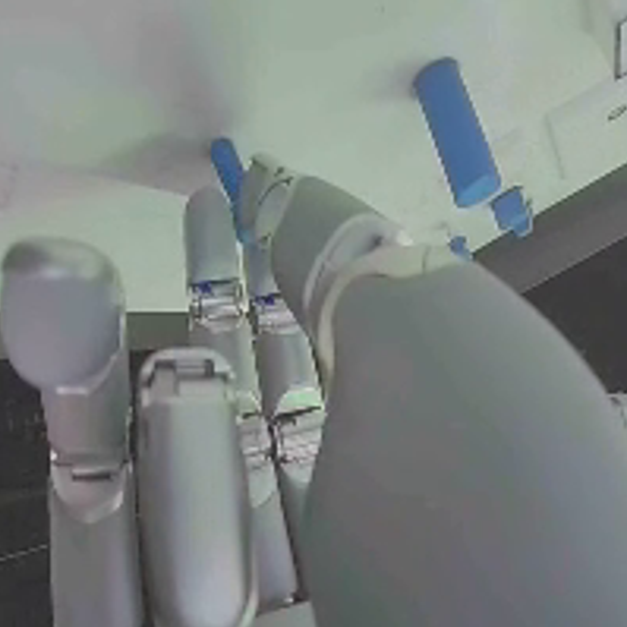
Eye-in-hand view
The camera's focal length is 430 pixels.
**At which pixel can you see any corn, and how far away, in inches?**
Not visible.

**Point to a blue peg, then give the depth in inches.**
x=455, y=133, 4.9 in

